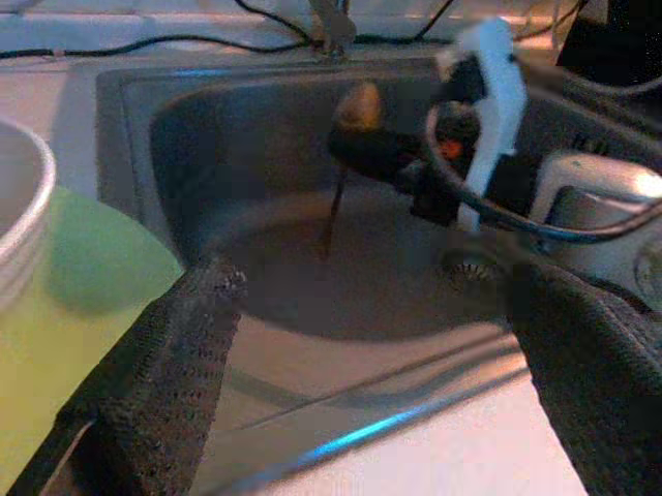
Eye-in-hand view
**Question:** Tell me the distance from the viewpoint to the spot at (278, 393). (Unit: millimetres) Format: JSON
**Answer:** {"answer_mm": 164}

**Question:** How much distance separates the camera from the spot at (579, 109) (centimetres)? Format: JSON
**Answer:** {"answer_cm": 49}

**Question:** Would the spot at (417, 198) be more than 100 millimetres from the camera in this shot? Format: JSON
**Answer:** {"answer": true}

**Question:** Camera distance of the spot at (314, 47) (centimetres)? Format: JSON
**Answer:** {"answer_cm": 50}

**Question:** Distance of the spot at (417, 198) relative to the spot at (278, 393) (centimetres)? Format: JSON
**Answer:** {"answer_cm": 14}

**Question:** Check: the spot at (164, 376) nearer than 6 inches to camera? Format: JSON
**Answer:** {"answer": true}

